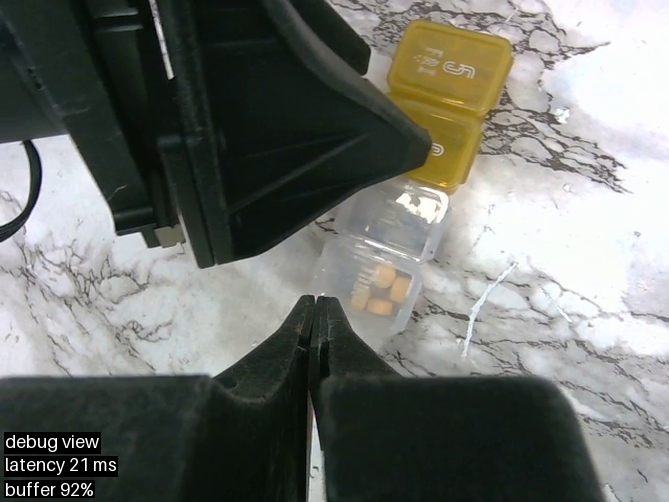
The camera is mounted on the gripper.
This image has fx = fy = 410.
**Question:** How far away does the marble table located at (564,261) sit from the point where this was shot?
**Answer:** 15.9 cm

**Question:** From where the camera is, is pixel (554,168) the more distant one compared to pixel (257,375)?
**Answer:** Yes

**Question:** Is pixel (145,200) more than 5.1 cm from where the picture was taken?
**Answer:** Yes

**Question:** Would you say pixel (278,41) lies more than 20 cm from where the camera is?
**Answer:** No

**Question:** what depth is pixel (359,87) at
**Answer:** 10.2 cm

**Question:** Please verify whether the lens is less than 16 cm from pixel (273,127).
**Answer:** Yes

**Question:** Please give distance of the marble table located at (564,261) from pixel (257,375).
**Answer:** 13.3 cm

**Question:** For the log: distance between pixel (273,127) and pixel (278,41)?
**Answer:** 2.6 cm

